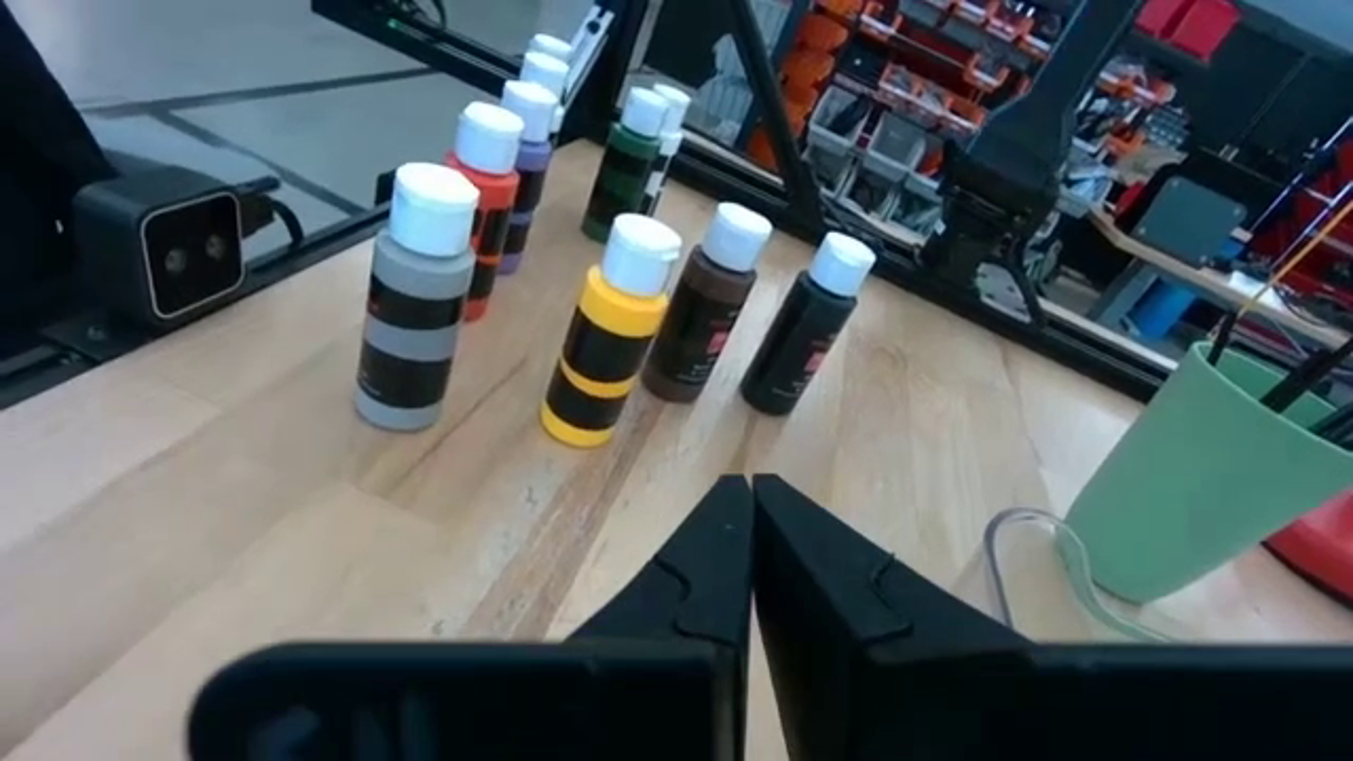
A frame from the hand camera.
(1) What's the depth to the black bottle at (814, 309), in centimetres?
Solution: Estimated at 34.0 centimetres.
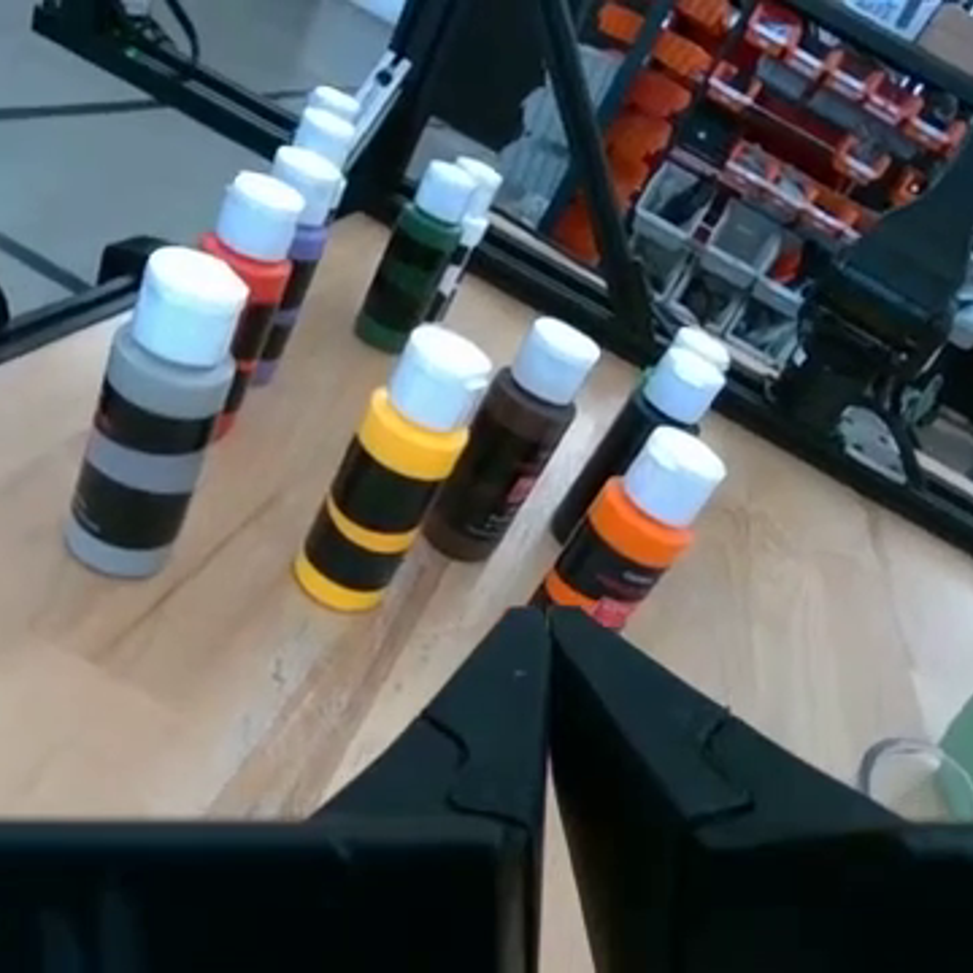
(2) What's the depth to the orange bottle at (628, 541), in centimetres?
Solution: Estimated at 28.5 centimetres.
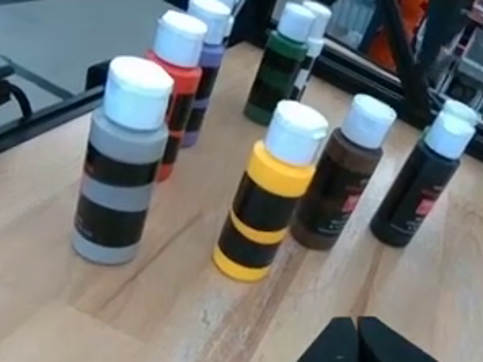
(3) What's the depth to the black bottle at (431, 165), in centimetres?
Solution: Estimated at 35.0 centimetres.
